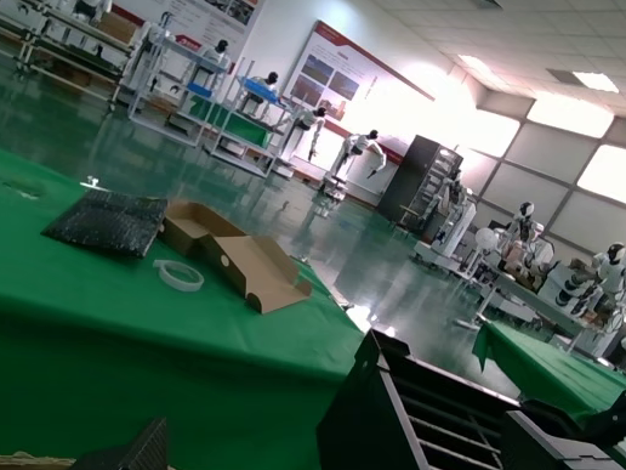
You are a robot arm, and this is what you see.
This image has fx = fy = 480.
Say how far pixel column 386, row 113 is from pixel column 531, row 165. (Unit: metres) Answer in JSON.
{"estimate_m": 2.91}
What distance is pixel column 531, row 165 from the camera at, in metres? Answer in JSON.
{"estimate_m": 8.86}
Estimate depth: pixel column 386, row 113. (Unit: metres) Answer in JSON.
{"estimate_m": 8.95}
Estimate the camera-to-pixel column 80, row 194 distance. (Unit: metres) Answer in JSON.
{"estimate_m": 1.07}
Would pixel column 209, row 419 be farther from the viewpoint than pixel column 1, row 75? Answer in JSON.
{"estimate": false}
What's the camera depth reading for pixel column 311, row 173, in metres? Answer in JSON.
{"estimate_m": 8.64}
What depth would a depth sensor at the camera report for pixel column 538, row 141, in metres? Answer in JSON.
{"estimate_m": 8.87}
